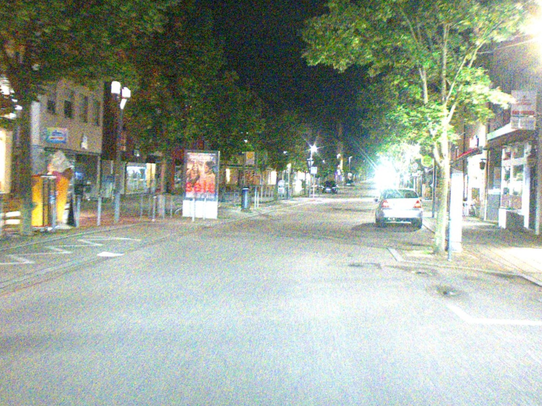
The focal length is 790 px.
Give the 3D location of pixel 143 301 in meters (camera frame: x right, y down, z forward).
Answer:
(-1.60, 1.18, 9.94)

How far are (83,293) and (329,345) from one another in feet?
13.9

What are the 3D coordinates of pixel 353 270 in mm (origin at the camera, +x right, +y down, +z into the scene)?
(1515, 1176, 14417)

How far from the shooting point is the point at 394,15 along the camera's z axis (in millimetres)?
17547

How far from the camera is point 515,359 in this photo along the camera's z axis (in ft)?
23.6

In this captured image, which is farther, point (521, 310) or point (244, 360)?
point (521, 310)

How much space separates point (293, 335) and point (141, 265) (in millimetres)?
6781

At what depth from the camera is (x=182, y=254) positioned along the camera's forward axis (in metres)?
16.5

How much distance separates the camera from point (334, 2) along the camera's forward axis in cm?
1606

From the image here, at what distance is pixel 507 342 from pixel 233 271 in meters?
6.48

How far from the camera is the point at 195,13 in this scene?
103ft

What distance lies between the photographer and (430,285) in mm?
12568

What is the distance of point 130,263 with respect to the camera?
47.6 feet

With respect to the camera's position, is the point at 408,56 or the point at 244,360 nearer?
the point at 244,360

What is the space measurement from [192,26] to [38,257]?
58.3 feet

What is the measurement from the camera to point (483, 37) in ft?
53.6

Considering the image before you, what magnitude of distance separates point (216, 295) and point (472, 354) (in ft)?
13.9

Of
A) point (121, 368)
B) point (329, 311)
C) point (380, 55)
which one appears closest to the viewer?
point (121, 368)

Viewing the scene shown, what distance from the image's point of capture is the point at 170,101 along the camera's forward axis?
30094 mm

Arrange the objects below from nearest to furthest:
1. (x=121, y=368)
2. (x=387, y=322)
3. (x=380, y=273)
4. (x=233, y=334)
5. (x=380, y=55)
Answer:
1. (x=121, y=368)
2. (x=233, y=334)
3. (x=387, y=322)
4. (x=380, y=273)
5. (x=380, y=55)

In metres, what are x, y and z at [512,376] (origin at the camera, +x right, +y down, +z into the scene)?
(2.00, 1.37, 6.55)

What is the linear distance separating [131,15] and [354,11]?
4.67 meters

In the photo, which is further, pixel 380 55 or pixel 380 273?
pixel 380 55
